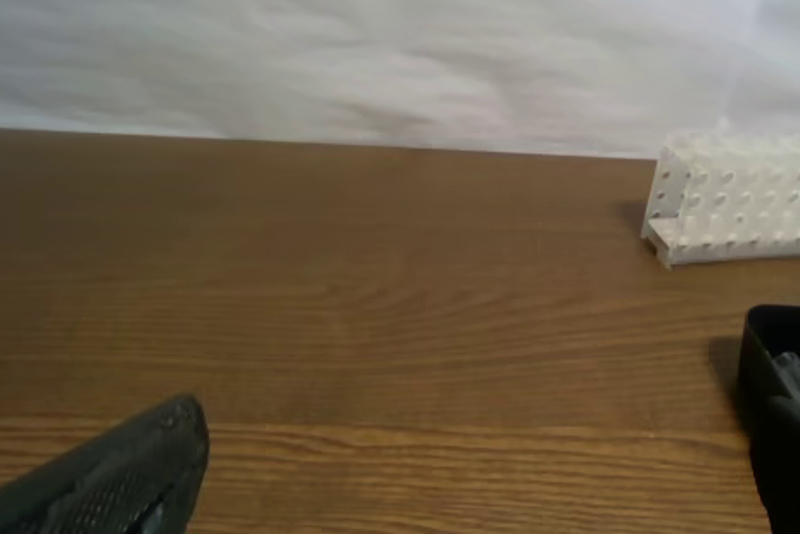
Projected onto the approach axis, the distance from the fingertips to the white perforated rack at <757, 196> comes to 33.9cm.
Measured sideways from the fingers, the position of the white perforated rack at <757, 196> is 21.2cm right.
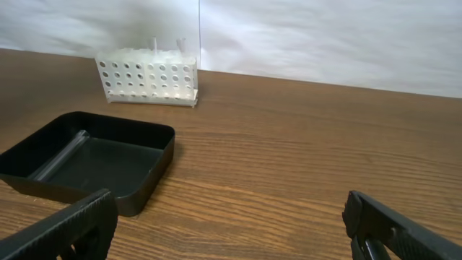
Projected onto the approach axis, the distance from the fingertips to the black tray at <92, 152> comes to 19.4cm.
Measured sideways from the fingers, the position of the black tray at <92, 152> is 22.1cm left.
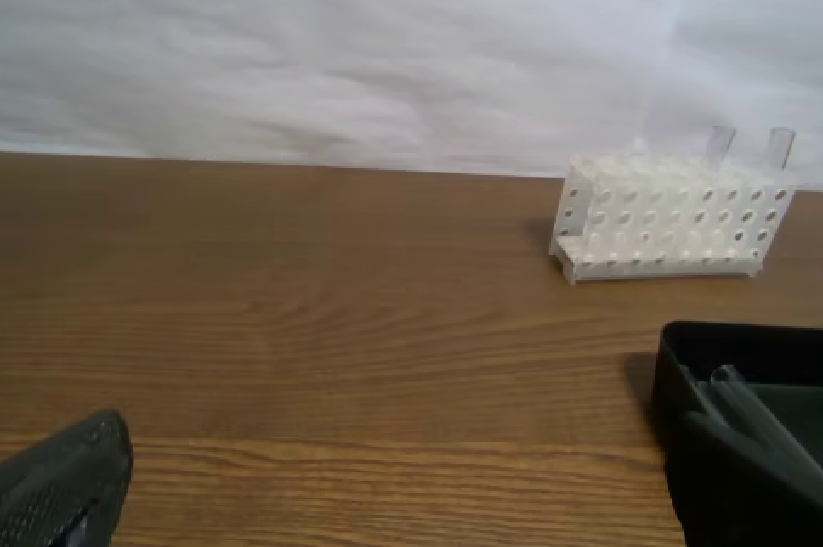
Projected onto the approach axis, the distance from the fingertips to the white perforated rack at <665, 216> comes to 33.7cm.
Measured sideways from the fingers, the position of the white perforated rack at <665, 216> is 20.6cm right.
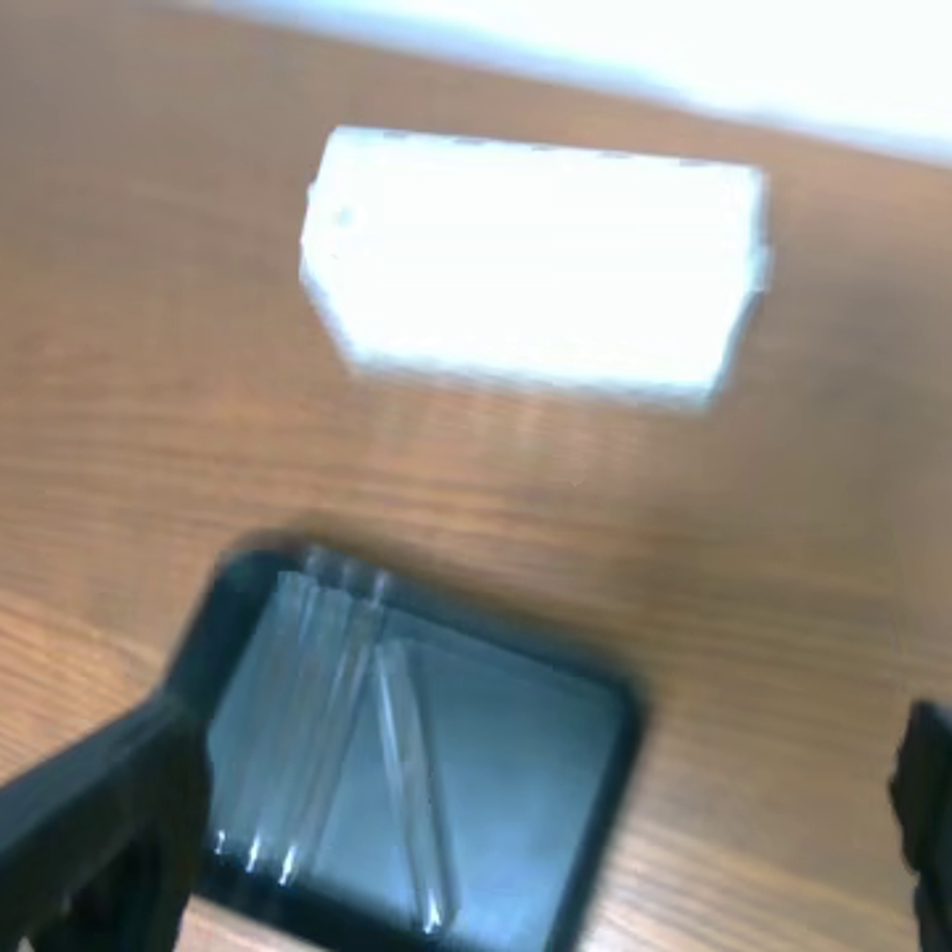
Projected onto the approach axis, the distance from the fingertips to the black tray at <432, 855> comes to 13.5cm.
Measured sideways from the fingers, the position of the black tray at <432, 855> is 5.8cm left.
